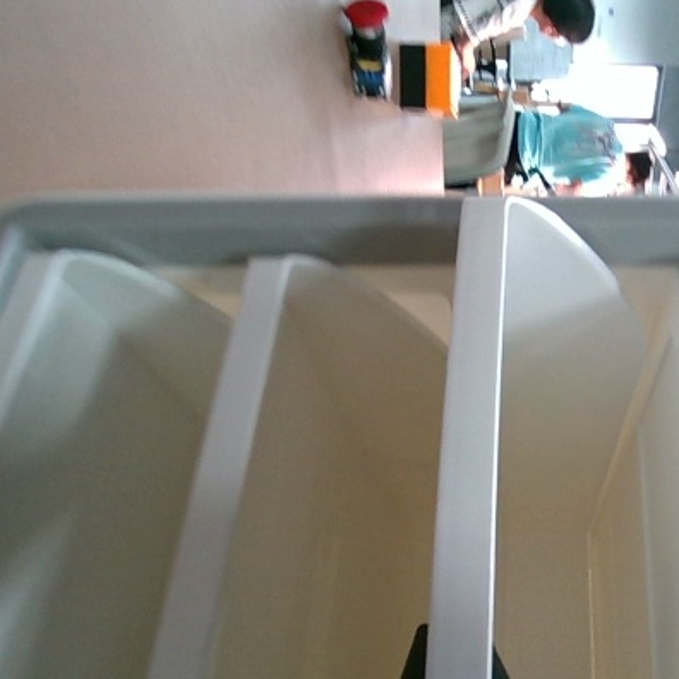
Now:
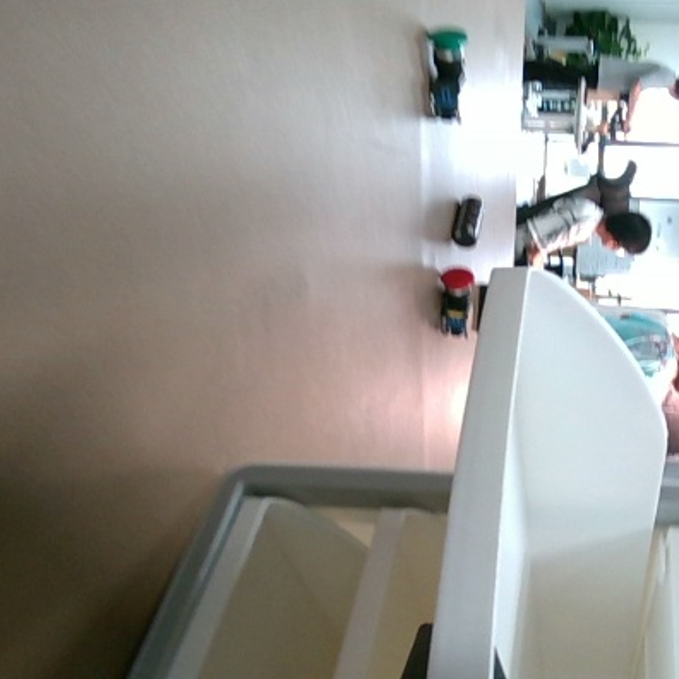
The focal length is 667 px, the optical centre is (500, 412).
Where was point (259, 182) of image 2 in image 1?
out of view
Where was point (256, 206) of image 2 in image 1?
out of view
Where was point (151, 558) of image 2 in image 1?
out of view
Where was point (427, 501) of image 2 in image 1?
[325, 247]
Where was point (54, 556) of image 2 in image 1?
out of view
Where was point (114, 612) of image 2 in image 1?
out of view
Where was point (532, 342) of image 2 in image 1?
out of view
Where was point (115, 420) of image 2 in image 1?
out of view
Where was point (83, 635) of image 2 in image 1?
out of view
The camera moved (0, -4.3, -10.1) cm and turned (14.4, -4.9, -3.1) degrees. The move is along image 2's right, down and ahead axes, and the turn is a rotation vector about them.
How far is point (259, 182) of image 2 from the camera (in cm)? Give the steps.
In image 1: out of view, so can't triangulate
Estimated depth ≈ 32.9 cm
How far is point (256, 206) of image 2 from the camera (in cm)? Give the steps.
In image 1: out of view, so can't triangulate
Estimated depth ≈ 32.8 cm
